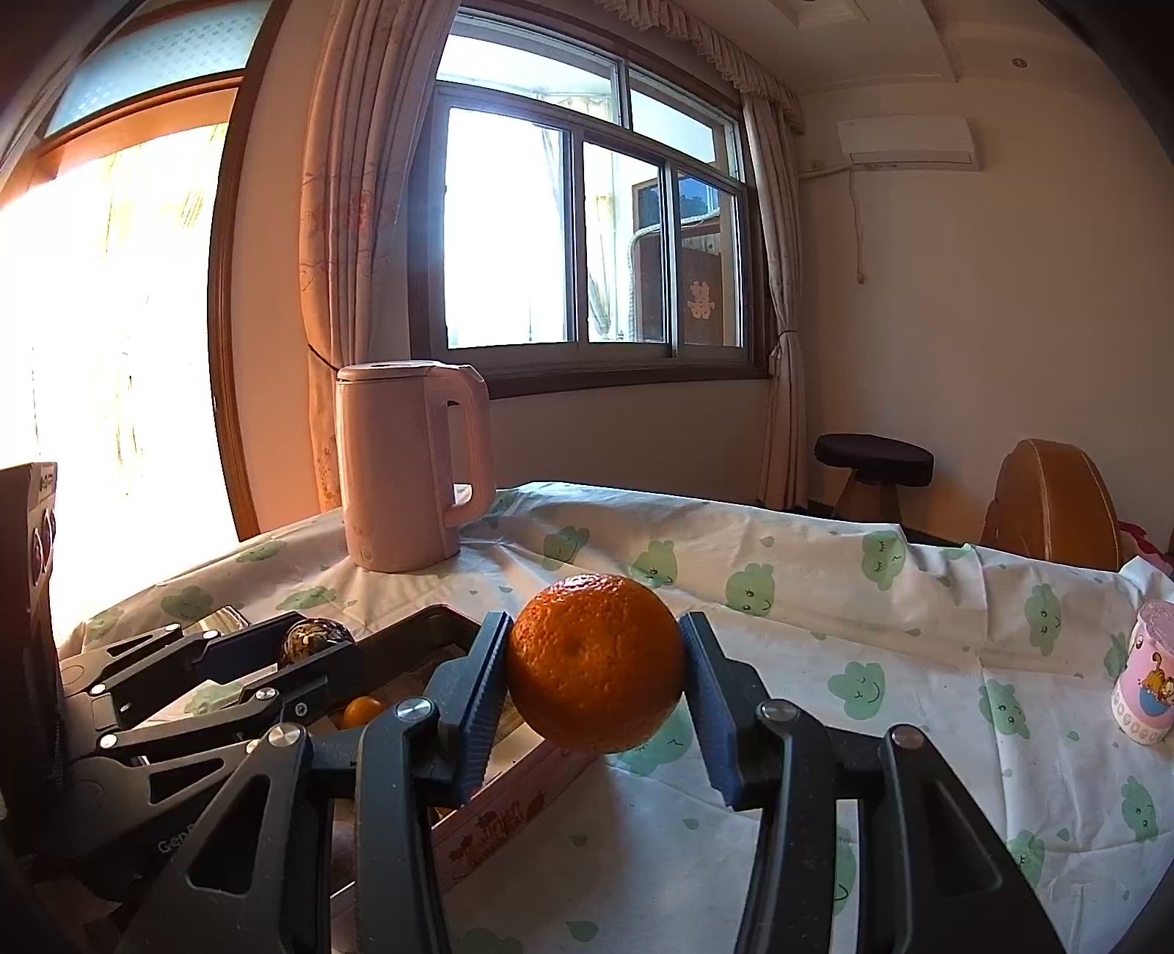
Question: Estimate the camera's range to the orange located at <593, 654>. (Unit: centimetres)
Answer: 9.5

Question: Estimate the orange located at <593, 654>'s real width, not how big it looks in the image. (Unit: centimetres)
Answer: 4.2

Question: Measure how far the orange located at <593, 654> and the white cloth located at <637, 859> are from each other. (Unit: centimetres)
Answer: 15.0

Question: Report the depth value at the white cloth located at <637, 859>. (Unit: centimetres)
Answer: 16.2

